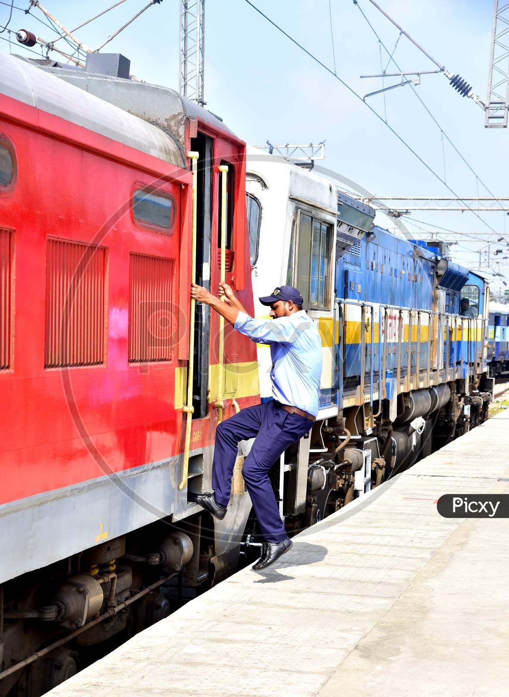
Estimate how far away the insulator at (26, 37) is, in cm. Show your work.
Edge pixels: (16, 32), (36, 43)
Physical size: about 23.6 cm
Apparent size = sqrt((36 - 16)^2 + (43 - 32)^2) = 23 px
Focal length: about 820 px
Distance = focal length * physical size / apparent size = 820 * 23.6 / 23 = 841.4 cm
